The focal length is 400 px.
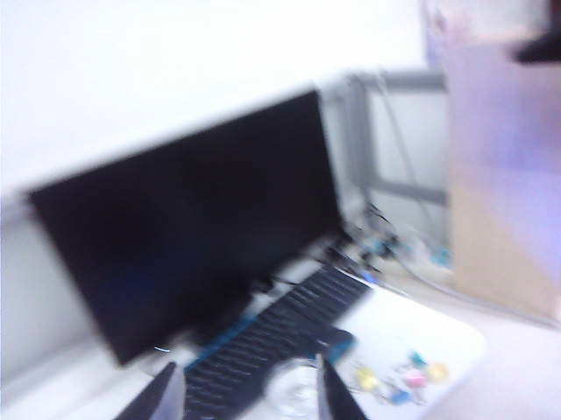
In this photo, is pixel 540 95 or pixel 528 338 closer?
pixel 540 95

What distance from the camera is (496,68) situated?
62.5cm

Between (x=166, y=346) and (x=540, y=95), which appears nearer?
(x=540, y=95)

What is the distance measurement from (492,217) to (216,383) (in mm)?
570

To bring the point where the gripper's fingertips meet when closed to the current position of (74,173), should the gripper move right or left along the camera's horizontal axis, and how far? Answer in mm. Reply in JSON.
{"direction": "left", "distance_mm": 285}

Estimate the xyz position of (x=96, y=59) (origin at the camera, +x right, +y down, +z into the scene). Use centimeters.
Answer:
(-30.1, -24.0, 63.1)

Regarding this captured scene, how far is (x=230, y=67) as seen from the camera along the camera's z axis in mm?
782

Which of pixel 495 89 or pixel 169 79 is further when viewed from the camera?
pixel 169 79

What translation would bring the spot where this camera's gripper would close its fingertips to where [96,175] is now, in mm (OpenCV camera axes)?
(-263, -89, 475)

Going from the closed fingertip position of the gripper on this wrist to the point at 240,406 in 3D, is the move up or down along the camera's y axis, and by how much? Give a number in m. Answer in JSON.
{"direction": "down", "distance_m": 0.267}

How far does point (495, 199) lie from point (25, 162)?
77.8 cm

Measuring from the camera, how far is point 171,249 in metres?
0.67

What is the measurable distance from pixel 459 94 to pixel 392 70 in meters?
0.27

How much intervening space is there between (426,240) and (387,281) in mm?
147

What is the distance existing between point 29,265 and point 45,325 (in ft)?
0.37

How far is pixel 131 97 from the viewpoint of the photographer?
2.222 feet

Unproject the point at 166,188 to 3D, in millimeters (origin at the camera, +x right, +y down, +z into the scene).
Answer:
(-193, -36, 636)

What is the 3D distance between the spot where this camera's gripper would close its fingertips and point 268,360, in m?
0.64

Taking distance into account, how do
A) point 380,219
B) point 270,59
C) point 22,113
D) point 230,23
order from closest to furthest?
point 22,113 < point 230,23 < point 270,59 < point 380,219

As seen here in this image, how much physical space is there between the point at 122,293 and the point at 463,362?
552 millimetres

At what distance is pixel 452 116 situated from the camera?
70.6 centimetres

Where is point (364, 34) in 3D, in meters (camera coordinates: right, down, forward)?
(0.190, -0.442, 0.999)

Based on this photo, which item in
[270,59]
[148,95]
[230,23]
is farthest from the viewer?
[270,59]

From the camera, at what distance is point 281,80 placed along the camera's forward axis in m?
0.87

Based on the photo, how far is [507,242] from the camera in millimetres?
738

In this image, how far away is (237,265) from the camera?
760mm

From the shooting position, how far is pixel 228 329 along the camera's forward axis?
2.515 ft
